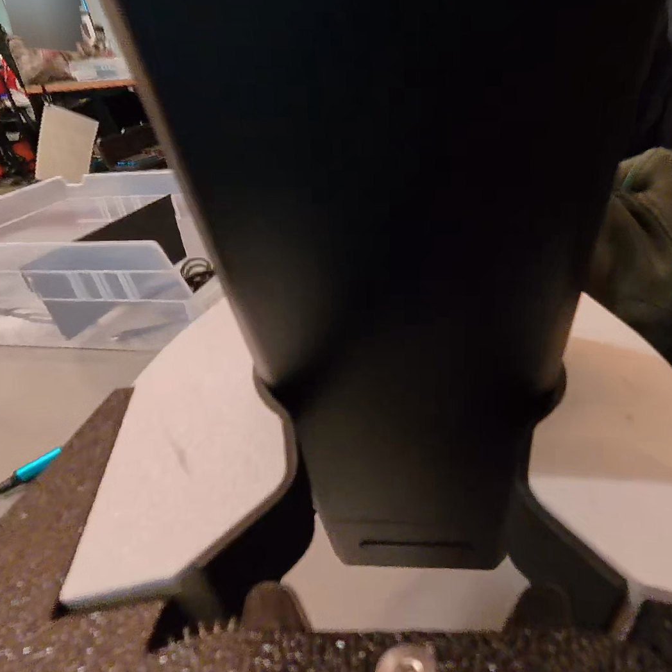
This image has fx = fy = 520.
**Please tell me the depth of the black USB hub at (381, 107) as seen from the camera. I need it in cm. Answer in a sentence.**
The black USB hub at (381, 107) appears at a camera distance of 5.1 centimeters.

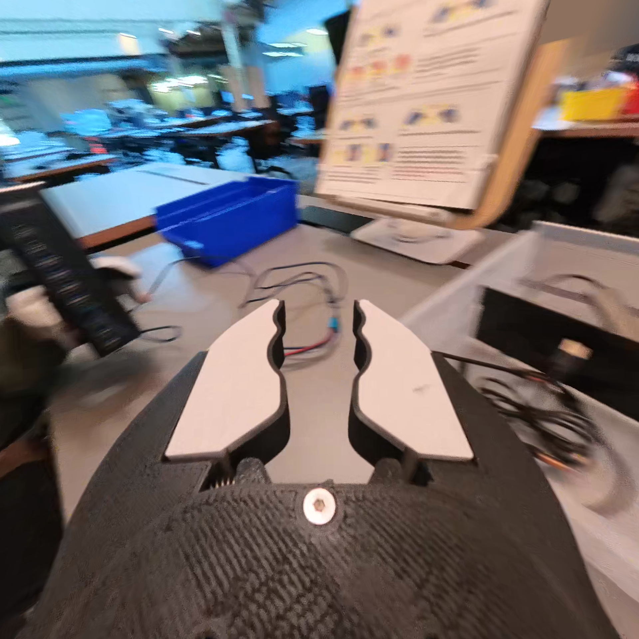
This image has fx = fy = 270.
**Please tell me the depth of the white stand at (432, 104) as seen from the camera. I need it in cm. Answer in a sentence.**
The white stand at (432, 104) appears at a camera distance of 39.0 centimeters.

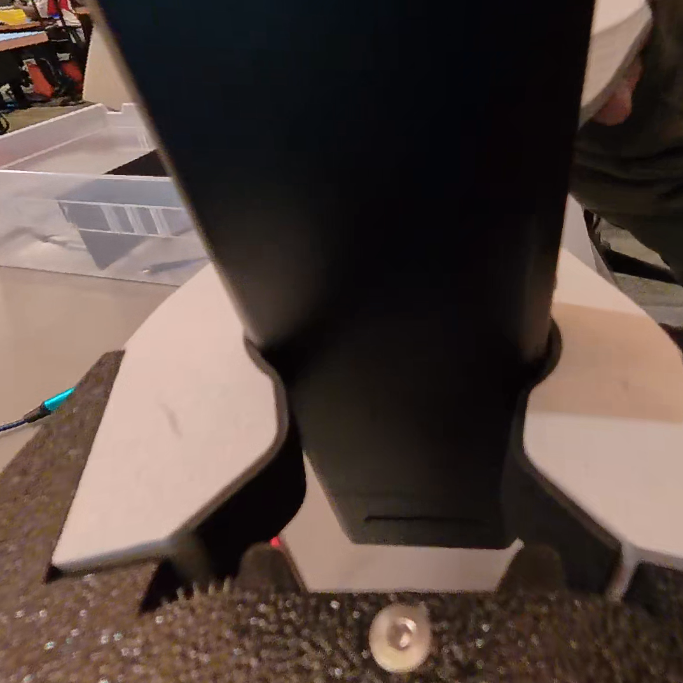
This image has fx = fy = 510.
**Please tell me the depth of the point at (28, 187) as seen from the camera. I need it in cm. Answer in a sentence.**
The point at (28, 187) appears at a camera distance of 42.5 centimeters.

